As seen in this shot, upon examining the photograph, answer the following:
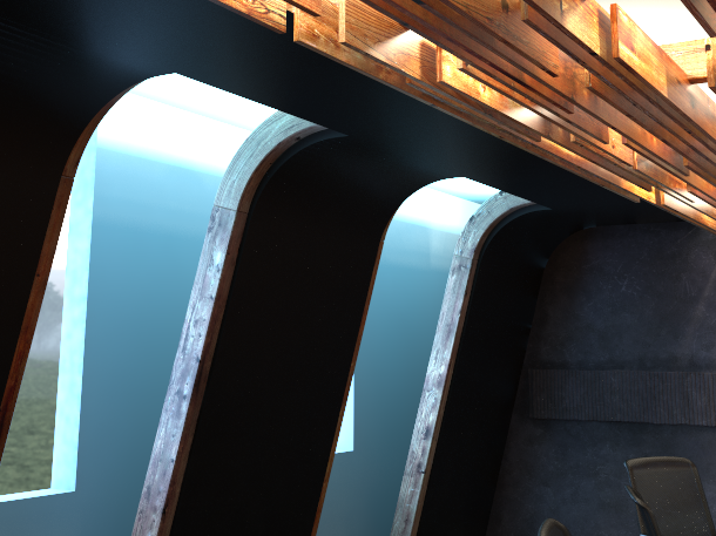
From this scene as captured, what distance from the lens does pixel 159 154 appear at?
7036 millimetres

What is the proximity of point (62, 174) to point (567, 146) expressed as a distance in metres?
2.51

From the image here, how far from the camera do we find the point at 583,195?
771 centimetres

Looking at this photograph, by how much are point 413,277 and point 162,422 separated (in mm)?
4768

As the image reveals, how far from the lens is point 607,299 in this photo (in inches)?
385

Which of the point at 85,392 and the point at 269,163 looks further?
the point at 85,392

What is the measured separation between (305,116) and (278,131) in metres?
0.59

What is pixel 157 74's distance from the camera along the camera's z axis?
435 cm

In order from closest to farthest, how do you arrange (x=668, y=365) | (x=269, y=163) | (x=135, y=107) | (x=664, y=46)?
(x=664, y=46), (x=269, y=163), (x=135, y=107), (x=668, y=365)

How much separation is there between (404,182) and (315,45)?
3350 mm

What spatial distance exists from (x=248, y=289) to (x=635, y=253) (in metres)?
4.84

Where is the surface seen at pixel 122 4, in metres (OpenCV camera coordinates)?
(-0.81, -0.91, 3.45)

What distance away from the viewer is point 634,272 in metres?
9.66

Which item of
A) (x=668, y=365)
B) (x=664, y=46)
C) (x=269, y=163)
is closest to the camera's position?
(x=664, y=46)

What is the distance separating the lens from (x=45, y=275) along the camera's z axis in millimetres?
4722

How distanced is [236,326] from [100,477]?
1377mm

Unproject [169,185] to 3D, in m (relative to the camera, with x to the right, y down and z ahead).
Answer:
(-1.31, -0.57, 7.13)

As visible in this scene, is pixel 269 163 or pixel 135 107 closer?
pixel 269 163

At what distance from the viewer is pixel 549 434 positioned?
9978mm

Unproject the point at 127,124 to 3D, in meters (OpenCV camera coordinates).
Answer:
(-1.54, -0.95, 6.76)

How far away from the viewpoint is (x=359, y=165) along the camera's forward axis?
6.30m

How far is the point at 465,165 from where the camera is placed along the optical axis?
6.52m

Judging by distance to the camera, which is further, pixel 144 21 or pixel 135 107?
pixel 135 107
